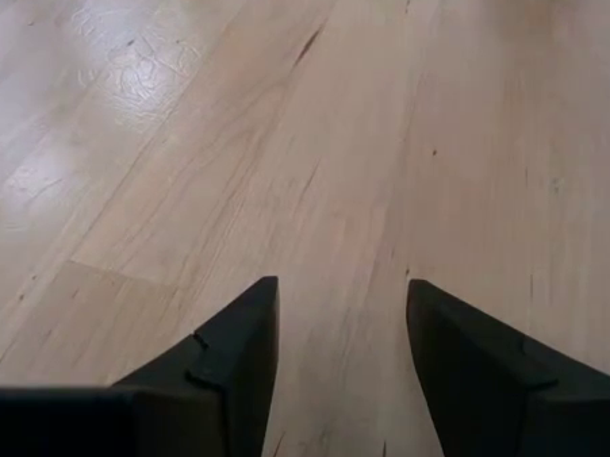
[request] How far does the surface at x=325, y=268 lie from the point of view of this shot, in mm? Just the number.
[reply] 126
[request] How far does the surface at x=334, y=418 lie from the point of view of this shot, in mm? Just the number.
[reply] 103
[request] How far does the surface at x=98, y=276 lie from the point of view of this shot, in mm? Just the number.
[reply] 133
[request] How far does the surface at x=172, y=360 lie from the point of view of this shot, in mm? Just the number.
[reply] 66
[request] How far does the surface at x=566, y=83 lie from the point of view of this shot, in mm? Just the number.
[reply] 159
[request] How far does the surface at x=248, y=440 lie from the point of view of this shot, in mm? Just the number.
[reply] 76
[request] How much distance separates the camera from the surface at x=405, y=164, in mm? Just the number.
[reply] 145
